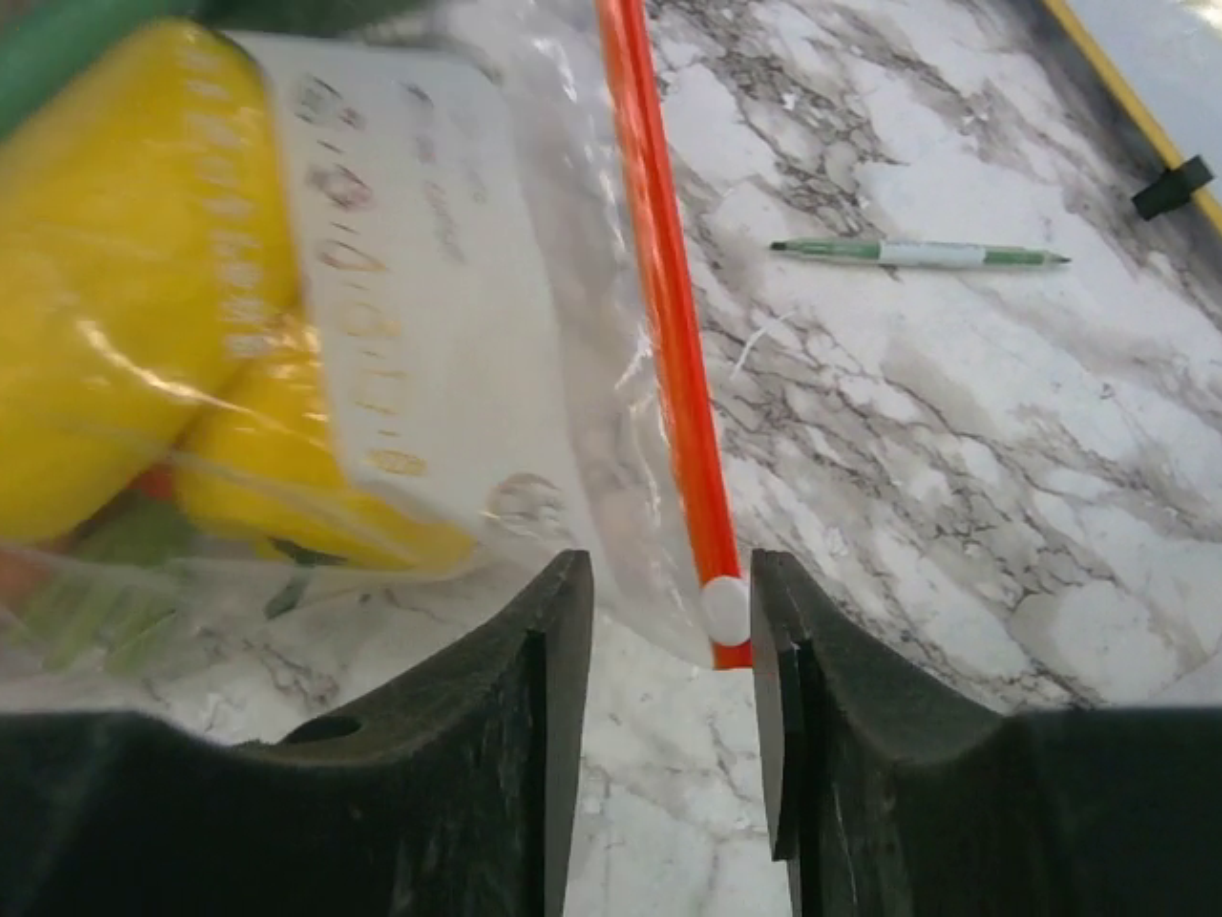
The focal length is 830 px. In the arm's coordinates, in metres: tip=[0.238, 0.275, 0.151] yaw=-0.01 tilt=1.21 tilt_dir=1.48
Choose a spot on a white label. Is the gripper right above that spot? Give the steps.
White label: at (417, 247)
Spot straight below the gripper: (599, 648)
Error right in the picture ≈ -0.052 m
Error up in the picture ≈ 0.065 m
Picture right, in the arm's axes = (cos(yaw), sin(yaw)) = (cos(-0.01), sin(-0.01)) = (1.000, -0.010)
Picture up, in the arm's axes = (-sin(yaw), cos(yaw)) = (0.010, 1.000)
Move = error right × picture right + error up × picture up = -0.052 × (1.000, -0.010) + 0.065 × (0.010, 1.000) = (-0.051, 0.066) m
Goal = tip + move = (0.238, 0.275) + (-0.051, 0.066) = (0.187, 0.341) m
Length of the move = √((-0.051)² + 0.066²) = 0.083 m
Lined up (within 0.02 m)? 0.083 ≥ 0.02, so no
